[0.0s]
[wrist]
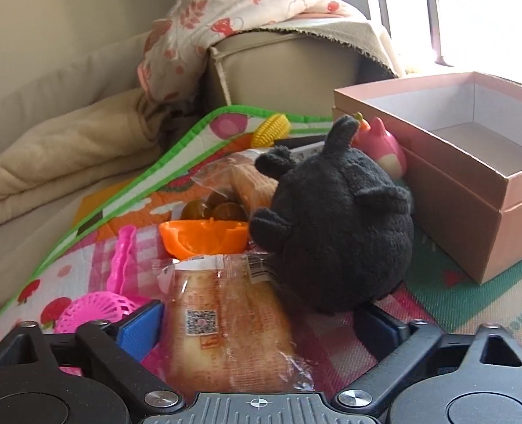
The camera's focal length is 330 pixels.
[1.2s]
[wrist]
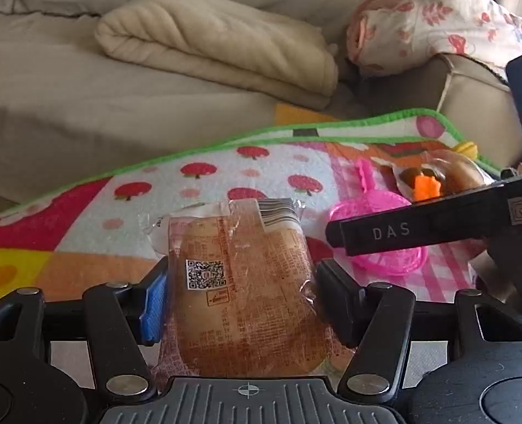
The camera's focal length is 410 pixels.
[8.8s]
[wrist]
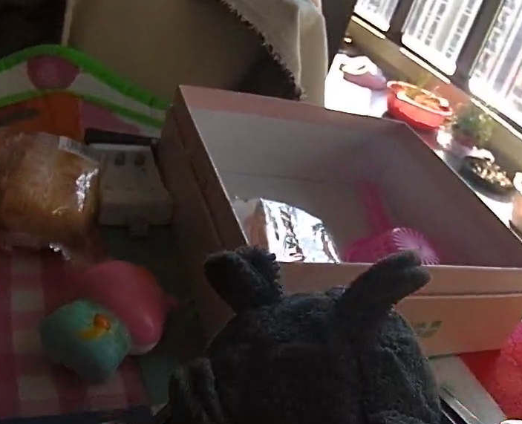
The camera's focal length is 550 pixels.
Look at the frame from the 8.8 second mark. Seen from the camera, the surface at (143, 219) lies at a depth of 34.1 cm.
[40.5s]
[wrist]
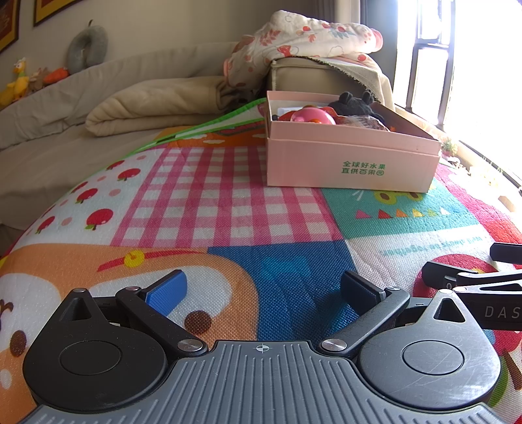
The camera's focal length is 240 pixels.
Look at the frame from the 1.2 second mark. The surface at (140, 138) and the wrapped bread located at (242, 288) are 47.6 cm apart.
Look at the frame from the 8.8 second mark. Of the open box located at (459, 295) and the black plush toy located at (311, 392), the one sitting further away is the open box.
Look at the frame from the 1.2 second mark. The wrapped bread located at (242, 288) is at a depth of 12.9 cm.
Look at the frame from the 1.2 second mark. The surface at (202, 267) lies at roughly 13.4 cm from the camera.
